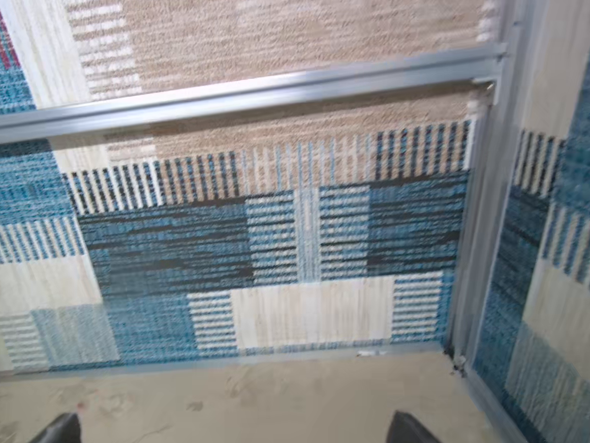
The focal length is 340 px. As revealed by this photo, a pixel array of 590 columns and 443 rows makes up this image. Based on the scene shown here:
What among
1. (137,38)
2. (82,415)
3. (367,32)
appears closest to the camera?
(137,38)

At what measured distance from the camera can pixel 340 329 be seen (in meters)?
0.580

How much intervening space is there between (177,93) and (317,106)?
172mm

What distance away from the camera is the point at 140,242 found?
485 millimetres

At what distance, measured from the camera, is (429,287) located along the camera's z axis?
1.860 feet

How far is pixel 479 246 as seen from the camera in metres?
0.517

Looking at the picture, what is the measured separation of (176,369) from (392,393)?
323mm

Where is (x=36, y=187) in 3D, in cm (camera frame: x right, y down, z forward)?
(-36.6, -4.5, 43.3)

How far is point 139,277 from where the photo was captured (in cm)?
50.7

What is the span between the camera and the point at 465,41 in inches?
17.07

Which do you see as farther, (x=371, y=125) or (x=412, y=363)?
(x=412, y=363)

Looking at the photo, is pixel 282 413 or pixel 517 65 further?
pixel 282 413

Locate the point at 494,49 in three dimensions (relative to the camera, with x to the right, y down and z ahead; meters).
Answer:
(0.206, -0.171, 0.420)

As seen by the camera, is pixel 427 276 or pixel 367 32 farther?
pixel 427 276

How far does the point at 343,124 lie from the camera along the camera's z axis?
0.460 m

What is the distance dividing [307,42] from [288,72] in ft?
0.116

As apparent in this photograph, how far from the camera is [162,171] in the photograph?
17.77 inches

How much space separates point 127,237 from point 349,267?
1.109 ft

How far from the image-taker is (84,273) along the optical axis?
0.492 m

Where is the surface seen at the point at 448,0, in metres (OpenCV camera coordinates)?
(0.159, -0.220, 0.415)

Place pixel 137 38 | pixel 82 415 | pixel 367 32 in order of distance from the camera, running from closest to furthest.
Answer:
pixel 137 38
pixel 367 32
pixel 82 415

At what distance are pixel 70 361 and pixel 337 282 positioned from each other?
48.3cm

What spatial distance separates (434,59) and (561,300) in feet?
0.904
